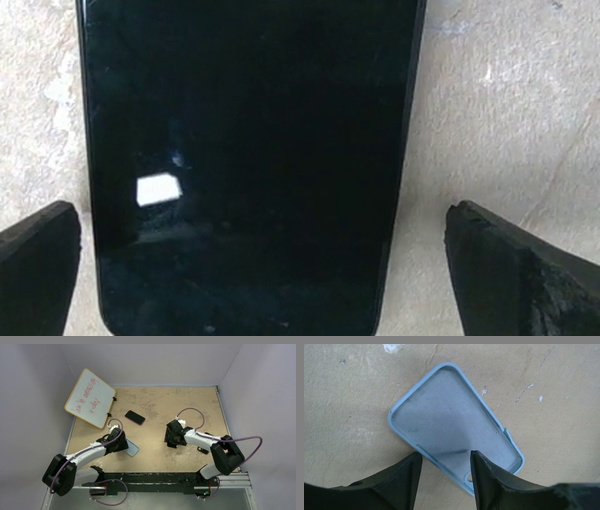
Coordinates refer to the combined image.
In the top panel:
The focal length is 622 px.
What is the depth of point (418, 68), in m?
0.138
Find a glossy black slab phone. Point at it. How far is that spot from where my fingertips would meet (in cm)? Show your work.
Where the fingertips would meet: at (263, 214), depth ≈ 15.0 cm
Glossy black slab phone: at (252, 56), depth ≈ 13.2 cm
Ahead = object depth - fingertip depth = 13.2 - 15.0 = -1.8 cm
Right of the fingertips ≈ -0.2 cm
Down from the fingertips ≈ -3.5 cm
Total distance = sqrt(ahead^2 + right^2 + down^2) = sqrt((-1.8)^2 + (-0.2)^2 + (-3.5)^2) = 3.9 cm
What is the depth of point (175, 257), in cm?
15.1
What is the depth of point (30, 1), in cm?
13.5
